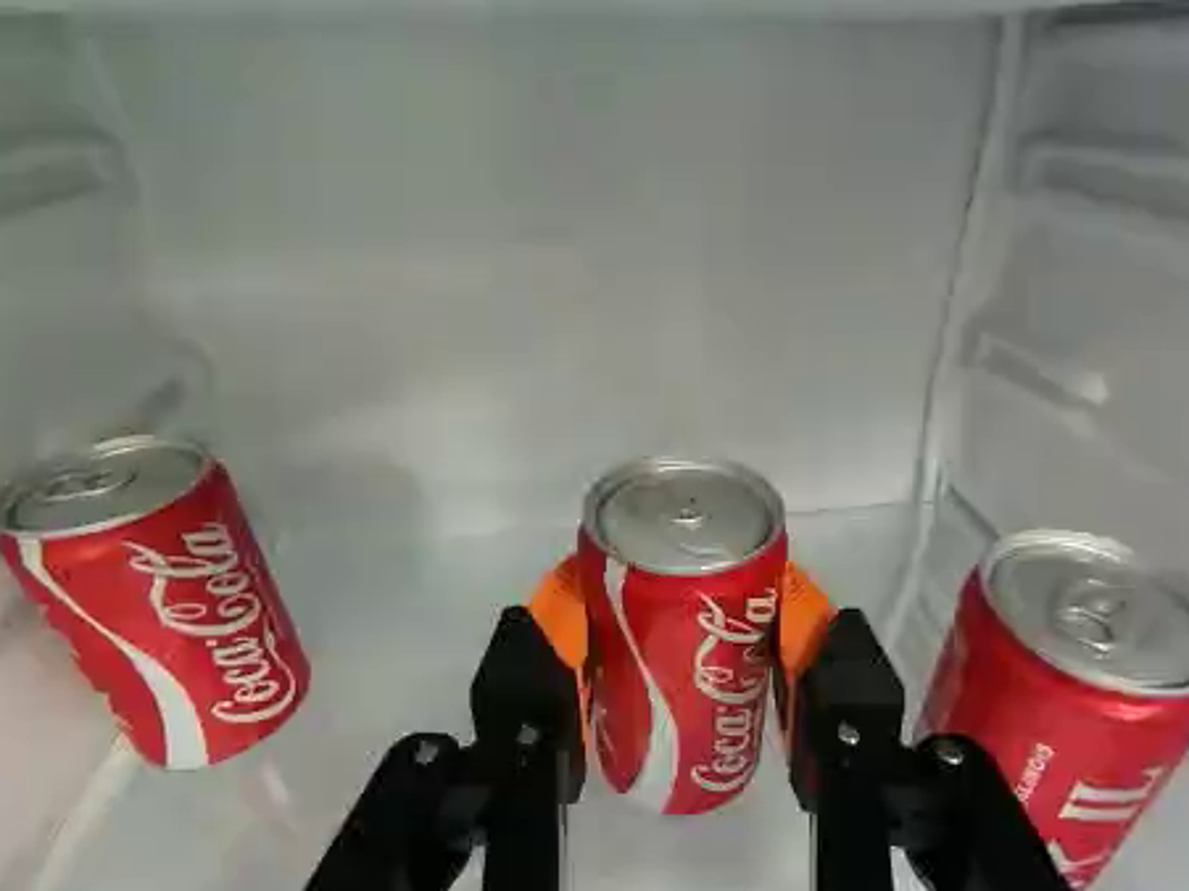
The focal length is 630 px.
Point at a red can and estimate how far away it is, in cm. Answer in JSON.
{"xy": [127, 541], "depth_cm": 17.2}
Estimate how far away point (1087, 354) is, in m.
0.265
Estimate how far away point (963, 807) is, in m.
0.112
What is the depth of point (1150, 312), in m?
0.233
